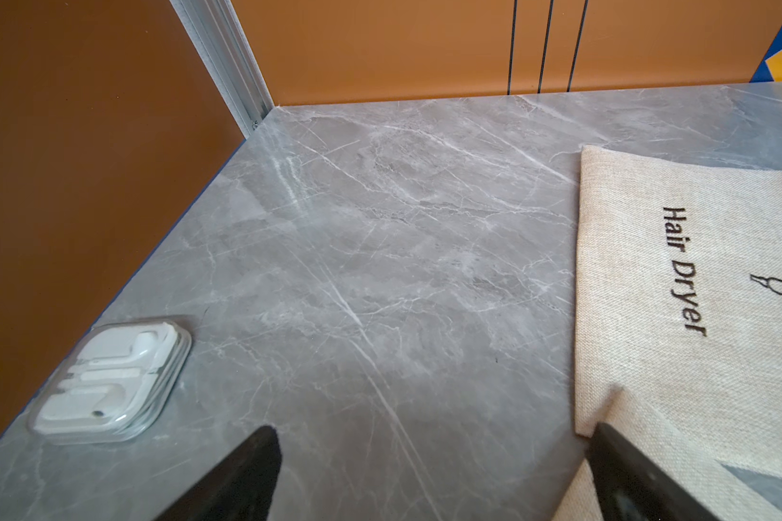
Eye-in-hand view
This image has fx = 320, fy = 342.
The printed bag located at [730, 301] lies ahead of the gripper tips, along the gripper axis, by 9 centimeters.
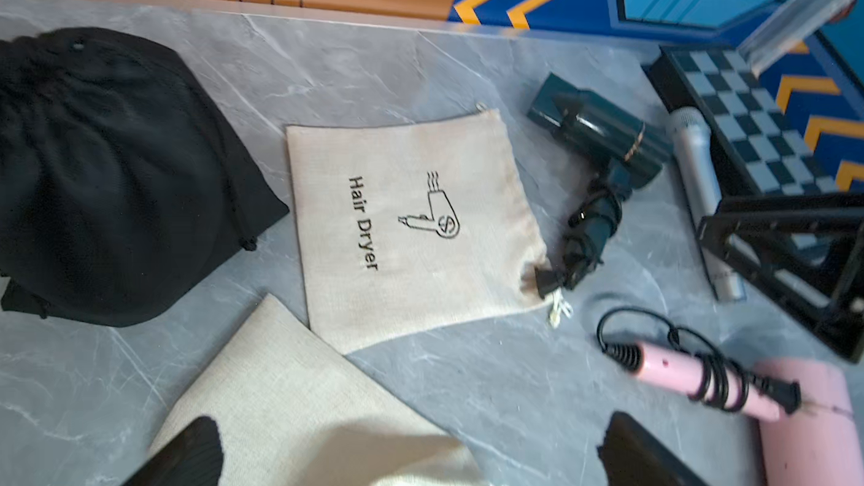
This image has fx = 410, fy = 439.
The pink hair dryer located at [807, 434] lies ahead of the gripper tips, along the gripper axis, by 17 centimeters.
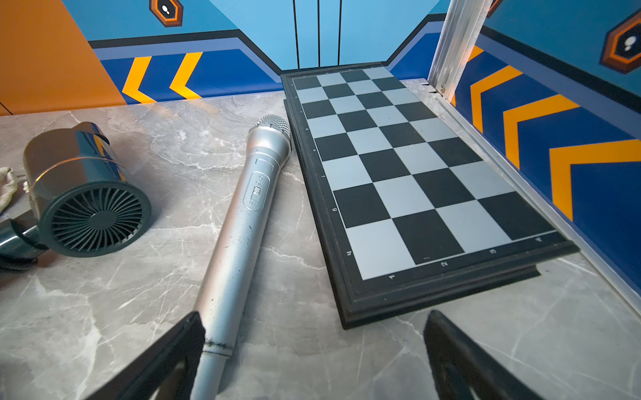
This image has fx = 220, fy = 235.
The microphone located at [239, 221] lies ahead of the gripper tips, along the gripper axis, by 9 centimeters.
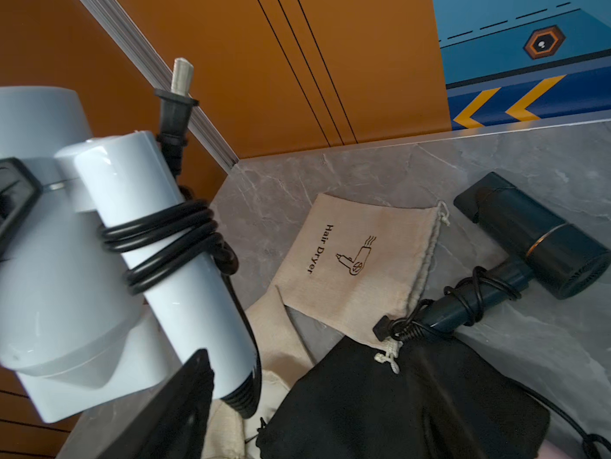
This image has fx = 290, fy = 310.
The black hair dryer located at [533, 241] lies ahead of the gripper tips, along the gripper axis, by 20 centimeters.
